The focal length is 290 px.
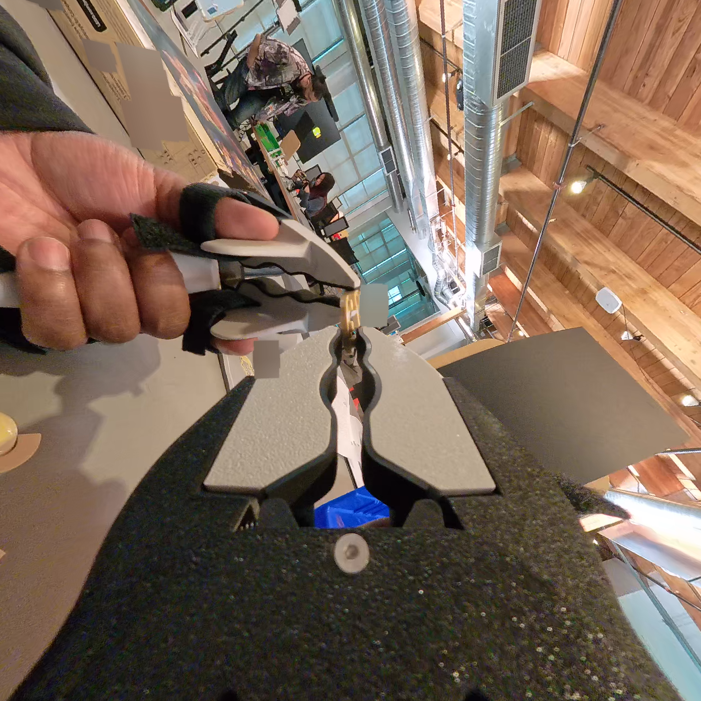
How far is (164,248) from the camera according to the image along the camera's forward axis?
13.3cm

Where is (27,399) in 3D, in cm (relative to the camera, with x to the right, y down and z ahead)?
(-15.9, 2.4, 14.5)

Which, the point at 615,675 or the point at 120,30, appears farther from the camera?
the point at 120,30

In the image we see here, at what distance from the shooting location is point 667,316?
277.0 cm

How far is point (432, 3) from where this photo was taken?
3524 millimetres

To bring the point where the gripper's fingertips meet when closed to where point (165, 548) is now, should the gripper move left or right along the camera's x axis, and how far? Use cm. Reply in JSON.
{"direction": "left", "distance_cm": 3.3}

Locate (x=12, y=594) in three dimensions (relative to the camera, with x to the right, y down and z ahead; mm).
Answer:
(-129, 93, 112)

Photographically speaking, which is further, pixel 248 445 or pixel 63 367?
pixel 63 367

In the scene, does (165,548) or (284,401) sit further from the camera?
(284,401)

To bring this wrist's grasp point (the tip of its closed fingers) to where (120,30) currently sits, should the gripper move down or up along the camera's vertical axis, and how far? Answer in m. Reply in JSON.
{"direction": "up", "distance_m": 0.353}

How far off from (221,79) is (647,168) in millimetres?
4456

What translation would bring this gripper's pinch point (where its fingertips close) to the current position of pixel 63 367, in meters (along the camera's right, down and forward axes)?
(-0.163, 0.019, 0.023)

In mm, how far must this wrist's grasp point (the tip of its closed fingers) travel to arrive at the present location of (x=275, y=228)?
64

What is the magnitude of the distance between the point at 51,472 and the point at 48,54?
1.378 feet

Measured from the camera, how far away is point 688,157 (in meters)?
1.98

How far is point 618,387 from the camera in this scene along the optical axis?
602mm

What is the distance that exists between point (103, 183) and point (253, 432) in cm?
14.3

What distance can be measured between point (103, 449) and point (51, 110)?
169mm

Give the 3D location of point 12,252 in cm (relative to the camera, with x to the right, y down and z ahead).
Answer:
(-13.9, -4.0, 12.1)

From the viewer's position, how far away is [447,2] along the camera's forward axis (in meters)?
3.32

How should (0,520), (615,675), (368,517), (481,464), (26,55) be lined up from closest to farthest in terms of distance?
(615,675)
(481,464)
(0,520)
(26,55)
(368,517)

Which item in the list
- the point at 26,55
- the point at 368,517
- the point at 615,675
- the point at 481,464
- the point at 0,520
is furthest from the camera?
the point at 368,517

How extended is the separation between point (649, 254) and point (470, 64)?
2.43 metres

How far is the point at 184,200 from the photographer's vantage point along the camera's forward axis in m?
0.14

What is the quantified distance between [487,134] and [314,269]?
3.65 metres

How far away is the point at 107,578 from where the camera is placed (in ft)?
0.16

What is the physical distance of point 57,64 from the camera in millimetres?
302
